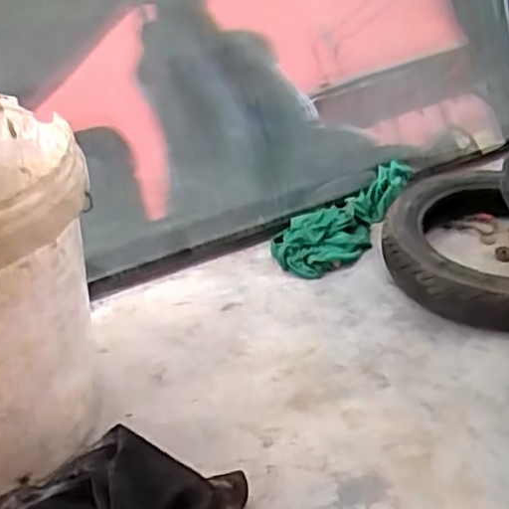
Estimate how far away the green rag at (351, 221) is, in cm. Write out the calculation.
Opposite edges: (272, 256), (412, 171)
True size ≈ 29.3 cm
Apparent size = √((412 − 272)² + (256 − 171)²) = 164 px
Focal length ≈ 690 px
Distance = focal length × true size / apparent size = 690 × 29.3 / 164 = 123.3 cm
